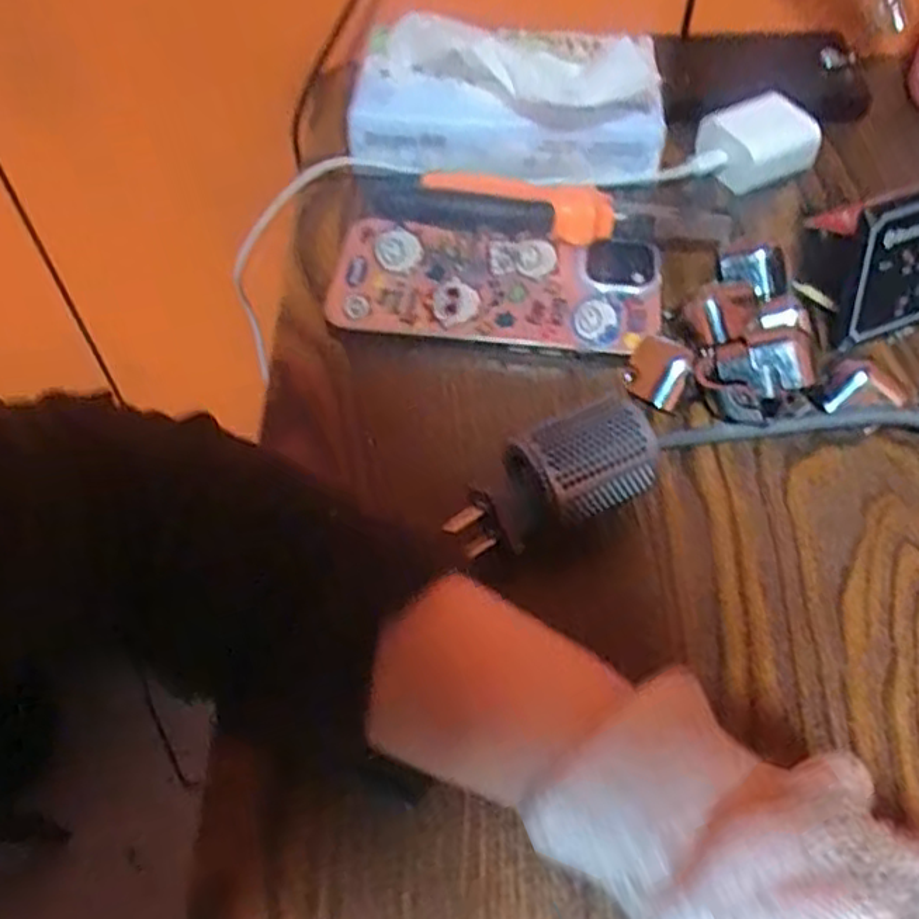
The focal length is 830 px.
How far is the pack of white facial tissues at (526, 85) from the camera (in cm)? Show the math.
Edge pixels: (353, 89), (665, 123)
Real size ≈ 15.3 cm
Apparent size = √((665 - 353)² + (123 - 89)²) = 314 px
Distance = focal length × real size / apparent size = 830 × 15.3 / 314 = 40.4 cm
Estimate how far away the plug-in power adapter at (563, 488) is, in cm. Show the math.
Edge pixels: (442, 528), (654, 431)
Real size ≈ 8.1 cm
Apparent size = √((654 - 442)² + (528 - 431)²) = 233 px
Distance = focal length × real size / apparent size = 830 × 8.1 / 233 = 28.9 cm
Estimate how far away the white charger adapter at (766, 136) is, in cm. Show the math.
Edge pixels: (697, 154), (804, 111)
Real size ≈ 5.8 cm
Apparent size = √((804 - 697)² + (154 - 111)²) = 115 px
Distance = focal length × real size / apparent size = 830 × 5.8 / 115 = 41.9 cm
